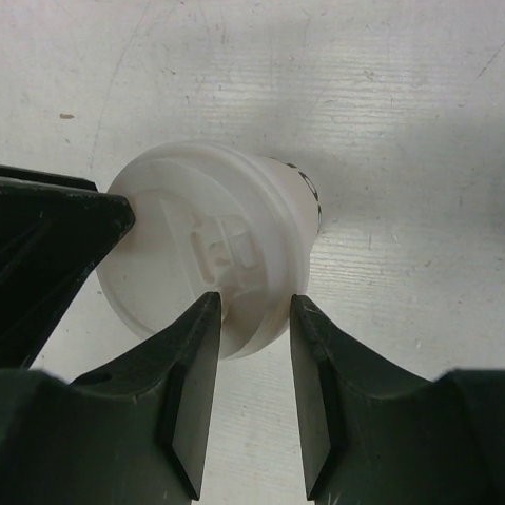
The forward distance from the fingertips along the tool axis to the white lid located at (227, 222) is 1.4 centimetres.
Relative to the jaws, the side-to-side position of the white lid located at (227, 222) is 0.8 centimetres left.
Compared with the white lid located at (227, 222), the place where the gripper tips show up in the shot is lower.
